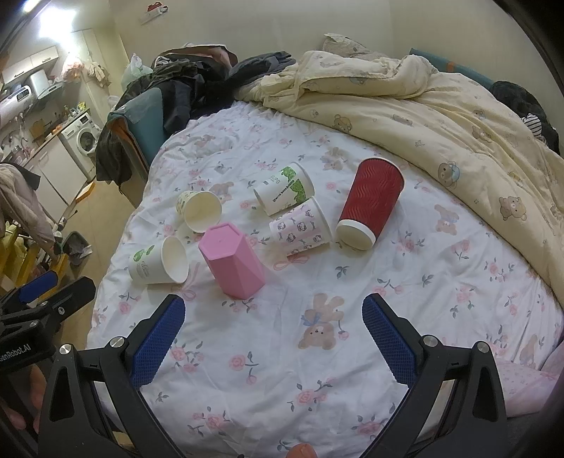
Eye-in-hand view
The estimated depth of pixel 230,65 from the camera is 95.1 cm.
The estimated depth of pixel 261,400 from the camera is 18.3 cm.
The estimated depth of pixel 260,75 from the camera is 77.8 cm.
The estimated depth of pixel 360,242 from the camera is 28.1 cm.
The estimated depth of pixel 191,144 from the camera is 58.3 cm.
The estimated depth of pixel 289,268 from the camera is 29.8 cm.
